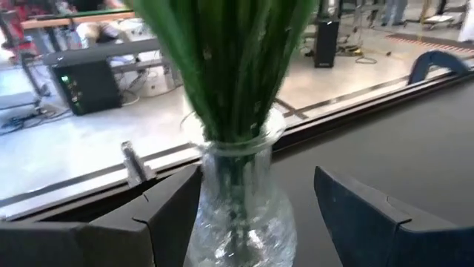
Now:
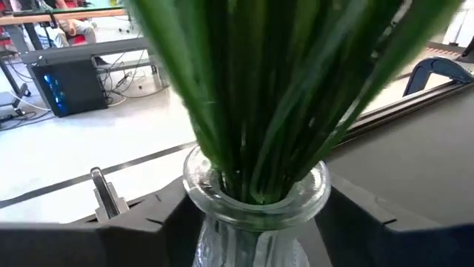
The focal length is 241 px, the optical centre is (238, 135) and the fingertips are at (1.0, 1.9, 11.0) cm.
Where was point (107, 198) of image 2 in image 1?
[137, 165]
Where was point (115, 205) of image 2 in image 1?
[142, 170]
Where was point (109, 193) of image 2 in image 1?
[137, 161]
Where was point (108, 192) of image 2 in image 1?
[136, 160]
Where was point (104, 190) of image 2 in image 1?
[134, 159]
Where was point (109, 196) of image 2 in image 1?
[139, 163]
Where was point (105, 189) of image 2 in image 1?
[134, 158]
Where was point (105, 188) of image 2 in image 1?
[134, 157]
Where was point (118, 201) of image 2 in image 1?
[144, 167]
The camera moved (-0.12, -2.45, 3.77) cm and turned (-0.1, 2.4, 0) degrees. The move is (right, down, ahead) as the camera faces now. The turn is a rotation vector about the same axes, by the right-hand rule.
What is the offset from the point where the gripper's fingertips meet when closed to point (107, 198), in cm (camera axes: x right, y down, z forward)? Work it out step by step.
Same point in image 1: (137, 165)
Lens distortion: small
With the camera's turn undone = (137, 165) rotated by (0.1, -2.4, 0) degrees = (125, 165)
Shift in y = 165 - 198 = -33 px
Pixels from centre = 165 - 135 = 30 px
Depth = (focal length * move down - pixels from centre * move ahead) / shift = (241 * (-2.45) - 30 * 3.77) / (-33) = (-590.45 - 113.1) / (-33) = -703.55 / (-33) = 21.3 cm
Right of the camera = (x - centre x) * depth / focal length = (107 - 238) * 21.3 / 241 = -11.6 cm
Down from the camera = (y - centre y) * depth / focal length = (198 - 135) * 21.3 / 241 = 5.6 cm
Offset = (right, down, depth) - fingertips = (-11.6, 5.6, 21.3) - (1.0, 1.9, 11.0) = (-12.6, 3.7, 10.3) cm
Between the fingers? no
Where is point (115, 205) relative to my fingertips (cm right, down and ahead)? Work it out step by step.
Same point in image 1: (142, 170)
Lens distortion: small
With the camera's turn undone = (142, 170) rotated by (0.1, -2.4, 0) degrees = (130, 170)
Shift in y = 170 - 205 = -35 px
Pixels from centre = 170 - 135 = 35 px
Depth = (focal length * move down - pixels from centre * move ahead) / shift = (241 * (-2.45) - 35 * 3.77) / (-35) = (-590.45 - 131.95) / (-35) = -722.4 / (-35) = 20.6 cm
Right of the camera: about -10.7 cm
Down from the camera: about 6.0 cm
Offset = (right, down, depth) - fingertips = (-10.7, 6.0, 20.6) - (1.0, 1.9, 11.0) = (-11.7, 4.1, 9.6) cm
Between the fingers? no
